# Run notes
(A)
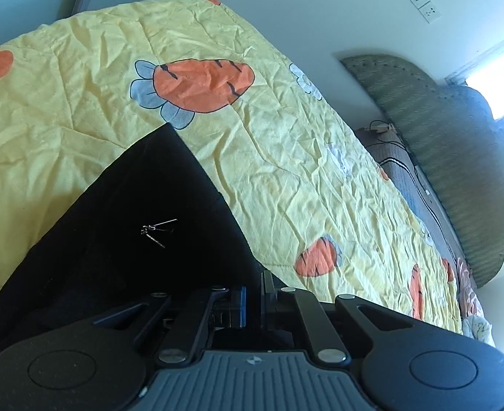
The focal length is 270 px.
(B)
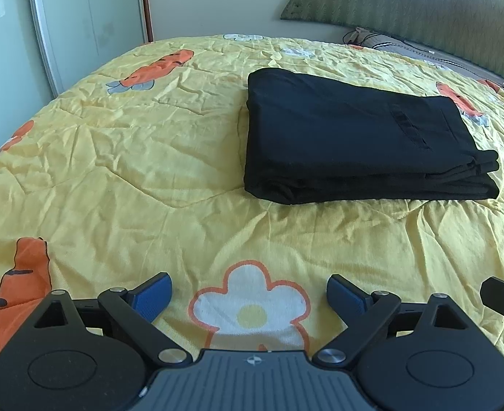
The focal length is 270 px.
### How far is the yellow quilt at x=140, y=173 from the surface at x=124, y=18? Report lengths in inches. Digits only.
51.6

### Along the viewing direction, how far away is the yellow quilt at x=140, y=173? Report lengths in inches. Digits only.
8.8

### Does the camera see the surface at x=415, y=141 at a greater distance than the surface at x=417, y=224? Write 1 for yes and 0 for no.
1

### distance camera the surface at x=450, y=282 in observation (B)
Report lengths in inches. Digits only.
5.9

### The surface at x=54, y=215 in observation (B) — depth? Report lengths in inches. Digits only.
7.3

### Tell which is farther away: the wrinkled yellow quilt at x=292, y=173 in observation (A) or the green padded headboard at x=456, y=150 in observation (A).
green padded headboard

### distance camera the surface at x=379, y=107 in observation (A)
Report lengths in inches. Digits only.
47.6

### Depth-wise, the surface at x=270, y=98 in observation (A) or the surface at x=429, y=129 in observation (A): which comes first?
surface at x=270, y=98 in observation (A)

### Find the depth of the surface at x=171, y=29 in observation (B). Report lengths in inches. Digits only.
49.9

